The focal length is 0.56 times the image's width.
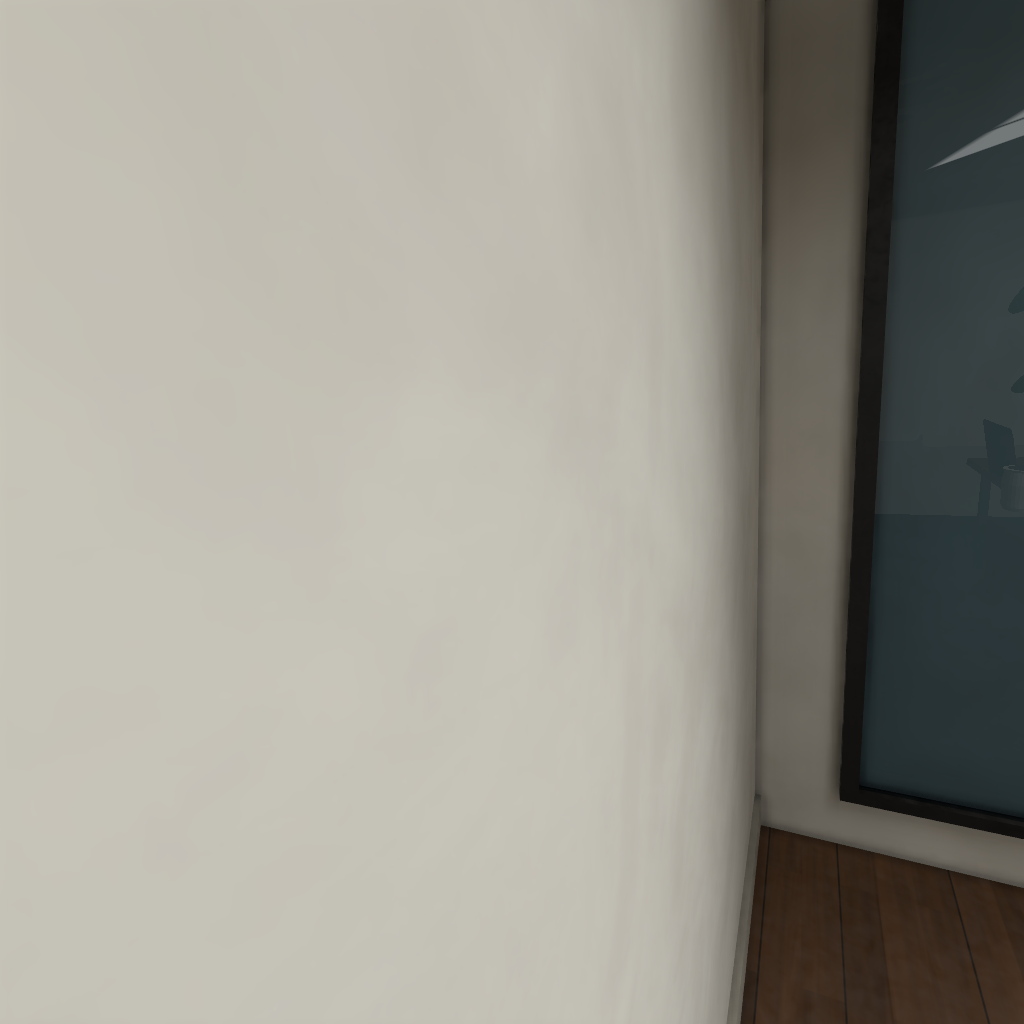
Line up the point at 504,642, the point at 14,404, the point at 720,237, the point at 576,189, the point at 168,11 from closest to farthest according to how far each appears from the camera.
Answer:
the point at 14,404
the point at 168,11
the point at 504,642
the point at 576,189
the point at 720,237

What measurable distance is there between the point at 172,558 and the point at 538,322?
22.5 cm

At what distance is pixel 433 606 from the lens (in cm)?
22.8

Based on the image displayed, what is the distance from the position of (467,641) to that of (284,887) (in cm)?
10.9

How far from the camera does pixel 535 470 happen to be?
1.017 ft

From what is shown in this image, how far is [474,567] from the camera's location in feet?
0.84

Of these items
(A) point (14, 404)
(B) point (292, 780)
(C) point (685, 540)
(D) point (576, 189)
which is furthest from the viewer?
(C) point (685, 540)

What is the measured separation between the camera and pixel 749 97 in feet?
4.08

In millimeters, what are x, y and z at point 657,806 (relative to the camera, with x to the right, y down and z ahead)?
(149, 301, 607)

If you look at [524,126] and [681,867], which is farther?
[681,867]

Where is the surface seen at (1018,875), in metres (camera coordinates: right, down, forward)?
(1.480, 1.062, 1.736)

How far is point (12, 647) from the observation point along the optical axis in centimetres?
10.6

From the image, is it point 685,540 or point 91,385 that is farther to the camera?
point 685,540

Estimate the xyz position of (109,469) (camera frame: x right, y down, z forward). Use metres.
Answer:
(-0.082, -0.009, 0.120)

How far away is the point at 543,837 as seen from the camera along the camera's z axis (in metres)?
0.33

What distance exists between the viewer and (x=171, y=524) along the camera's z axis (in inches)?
5.21

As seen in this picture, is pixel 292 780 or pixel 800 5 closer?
pixel 292 780

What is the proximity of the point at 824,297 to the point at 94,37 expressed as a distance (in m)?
1.83

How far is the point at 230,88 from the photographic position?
0.14 meters

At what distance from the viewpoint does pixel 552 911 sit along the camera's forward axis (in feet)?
1.15

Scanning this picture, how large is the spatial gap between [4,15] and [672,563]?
61.6 centimetres

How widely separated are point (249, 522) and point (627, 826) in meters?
0.47

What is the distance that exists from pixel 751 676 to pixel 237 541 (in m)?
1.84
